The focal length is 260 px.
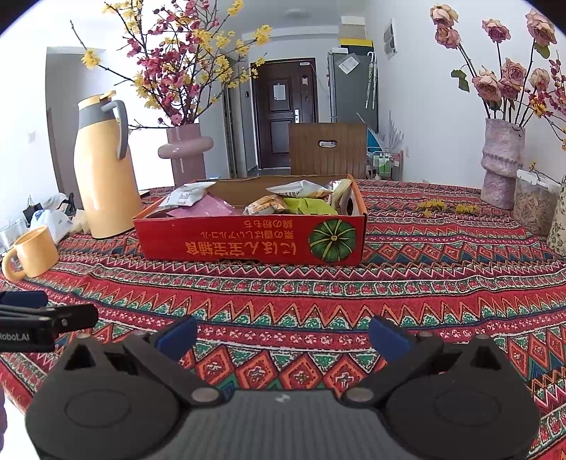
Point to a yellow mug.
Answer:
(34, 251)

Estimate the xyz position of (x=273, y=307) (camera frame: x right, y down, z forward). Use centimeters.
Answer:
(-1.1, 5.4, 26.8)

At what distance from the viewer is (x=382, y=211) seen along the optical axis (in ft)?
1.637

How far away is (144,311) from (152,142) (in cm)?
292.8

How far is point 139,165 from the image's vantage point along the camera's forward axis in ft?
8.583

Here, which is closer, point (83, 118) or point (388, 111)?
point (83, 118)

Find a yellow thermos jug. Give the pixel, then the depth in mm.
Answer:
(103, 170), 416 mm

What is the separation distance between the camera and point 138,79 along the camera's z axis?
0.388 m

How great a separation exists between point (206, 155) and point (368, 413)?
3.192 m

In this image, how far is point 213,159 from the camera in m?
3.050

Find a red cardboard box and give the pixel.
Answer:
[226, 241]

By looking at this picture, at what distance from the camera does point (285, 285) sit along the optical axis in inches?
11.93

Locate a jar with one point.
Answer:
[534,205]

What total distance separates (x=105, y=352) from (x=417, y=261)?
0.354m

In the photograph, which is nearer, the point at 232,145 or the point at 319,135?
the point at 319,135

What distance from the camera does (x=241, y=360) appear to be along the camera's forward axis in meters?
0.209

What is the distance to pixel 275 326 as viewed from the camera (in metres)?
0.245

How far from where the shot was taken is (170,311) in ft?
0.878

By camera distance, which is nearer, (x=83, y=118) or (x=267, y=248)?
(x=267, y=248)

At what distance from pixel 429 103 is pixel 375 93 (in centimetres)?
164.6

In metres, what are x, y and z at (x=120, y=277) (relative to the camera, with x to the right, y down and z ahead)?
(-0.239, 0.033, 0.333)

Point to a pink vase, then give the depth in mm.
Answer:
(186, 152), 581 mm
